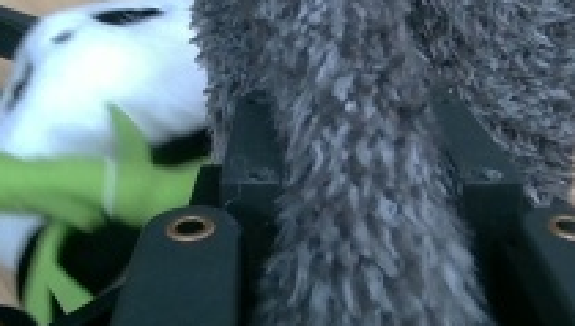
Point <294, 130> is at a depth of 7.9 centimeters.
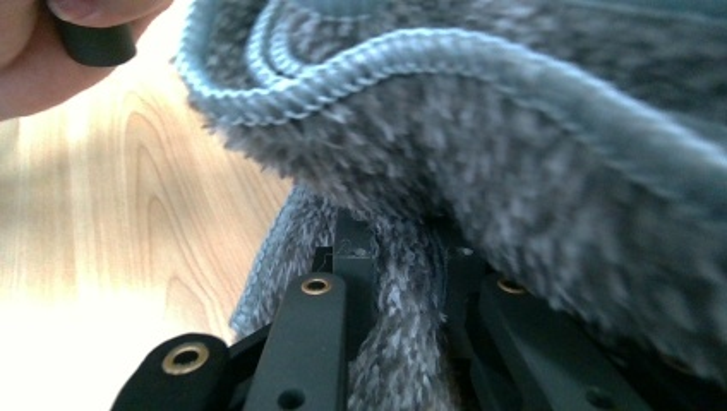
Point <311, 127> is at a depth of 7.3 centimeters.
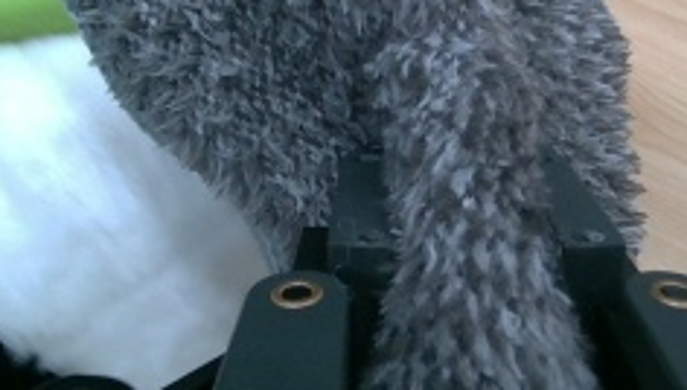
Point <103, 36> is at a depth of 10.0 centimeters.
